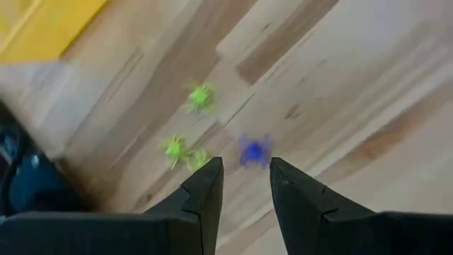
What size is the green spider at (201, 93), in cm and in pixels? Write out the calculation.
Real size ~ 2.3 cm
Opposite edges: (201, 83), (201, 110)
Size in the image = 110 - 83 = 27 px
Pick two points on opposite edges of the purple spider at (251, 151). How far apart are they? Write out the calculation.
Real size ~ 2.4 cm
Opposite edges: (241, 151), (270, 152)
Size in the image = sqrt((270 - 241)**2 + (152 - 151)**2) = 29 px
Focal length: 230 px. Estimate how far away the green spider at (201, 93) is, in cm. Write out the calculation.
Depth = focal length * real size / size in the image = 230 * 2.3 / 27 = 19.6 cm
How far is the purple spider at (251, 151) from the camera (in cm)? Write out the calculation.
Depth = focal length * real size / size in the image = 230 * 2.4 / 29 = 19.0 cm
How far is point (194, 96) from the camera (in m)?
0.20
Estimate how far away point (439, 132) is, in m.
0.16
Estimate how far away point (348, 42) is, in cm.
16.3
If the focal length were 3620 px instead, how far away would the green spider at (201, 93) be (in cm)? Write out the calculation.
Depth = focal length * real size / size in the image = 3620 * 2.3 / 27 = 308.4 cm
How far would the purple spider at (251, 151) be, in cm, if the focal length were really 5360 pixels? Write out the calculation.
Depth = focal length * real size / size in the image = 5360 * 2.4 / 29 = 443.6 cm
